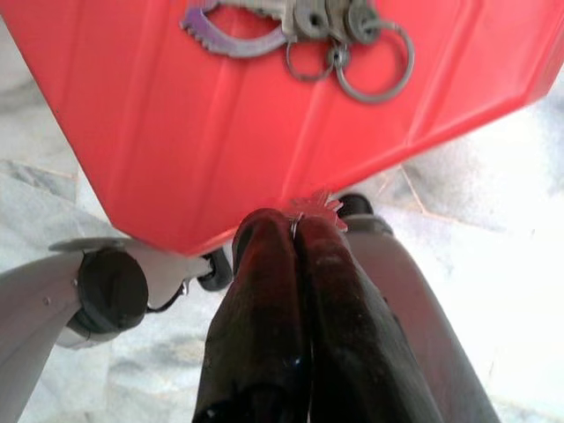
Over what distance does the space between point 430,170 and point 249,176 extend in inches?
18.45

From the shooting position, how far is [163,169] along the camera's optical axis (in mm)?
205

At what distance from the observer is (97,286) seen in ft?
1.033

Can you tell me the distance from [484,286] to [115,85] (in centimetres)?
62.7

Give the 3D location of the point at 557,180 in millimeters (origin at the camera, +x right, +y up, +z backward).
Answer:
(430, 38, -546)

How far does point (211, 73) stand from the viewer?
0.185m

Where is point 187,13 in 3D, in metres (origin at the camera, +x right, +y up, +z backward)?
(-0.047, 0.097, -0.180)

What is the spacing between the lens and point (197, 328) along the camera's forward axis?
0.732 m

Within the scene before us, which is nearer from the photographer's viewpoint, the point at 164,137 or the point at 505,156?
the point at 164,137

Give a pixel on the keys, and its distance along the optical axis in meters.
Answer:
(300, 22), 0.162 meters

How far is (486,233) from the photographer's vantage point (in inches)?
22.85

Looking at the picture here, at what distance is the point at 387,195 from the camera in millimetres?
601

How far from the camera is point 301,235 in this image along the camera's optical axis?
84mm

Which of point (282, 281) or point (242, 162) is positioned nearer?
point (282, 281)

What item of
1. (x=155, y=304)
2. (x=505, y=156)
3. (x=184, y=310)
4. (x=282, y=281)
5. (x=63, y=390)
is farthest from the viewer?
(x=63, y=390)

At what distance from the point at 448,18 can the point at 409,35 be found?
18 mm

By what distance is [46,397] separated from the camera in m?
0.865

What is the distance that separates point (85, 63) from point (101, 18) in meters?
0.026
